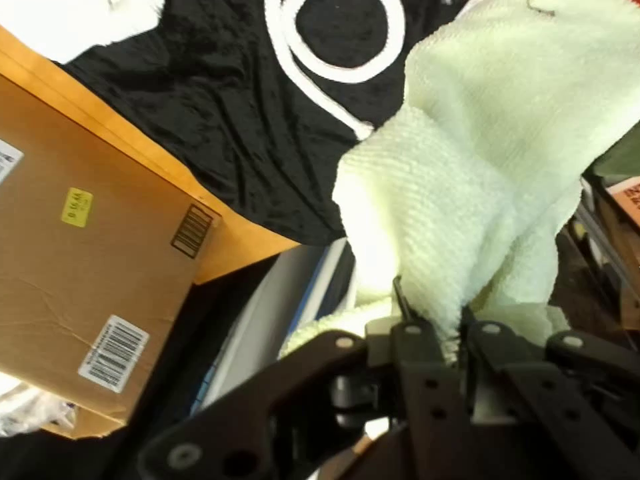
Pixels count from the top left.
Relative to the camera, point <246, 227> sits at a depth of 0.74 metres.
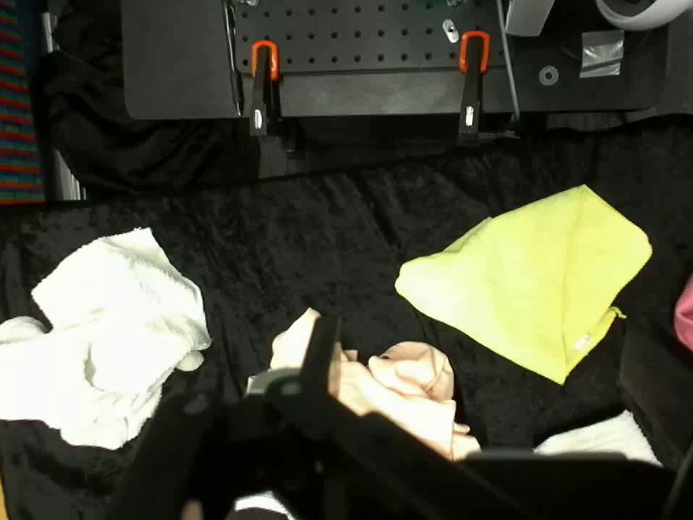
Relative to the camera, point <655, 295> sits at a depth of 0.46 metres.
